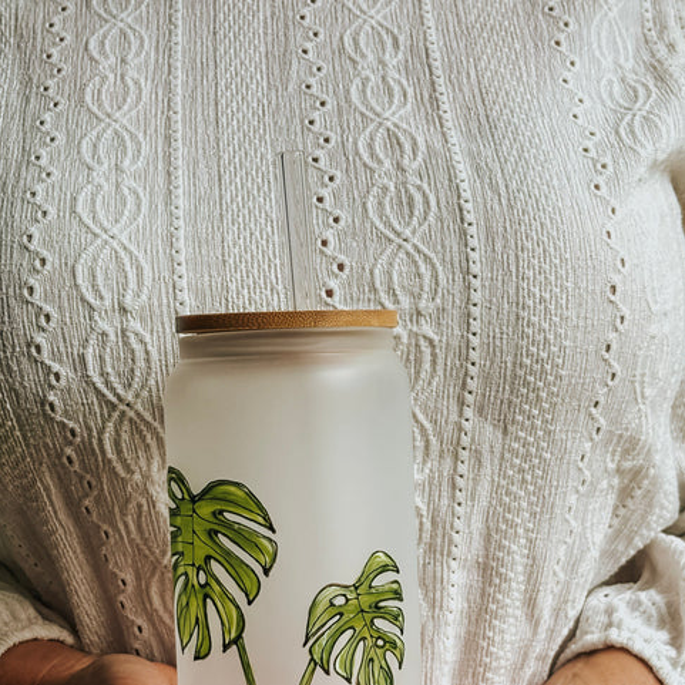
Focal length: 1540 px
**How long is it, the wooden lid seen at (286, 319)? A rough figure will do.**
Roughly 6 centimeters

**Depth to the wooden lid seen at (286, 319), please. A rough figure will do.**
Roughly 44 centimeters

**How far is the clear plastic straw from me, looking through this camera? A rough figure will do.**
Roughly 48 centimeters

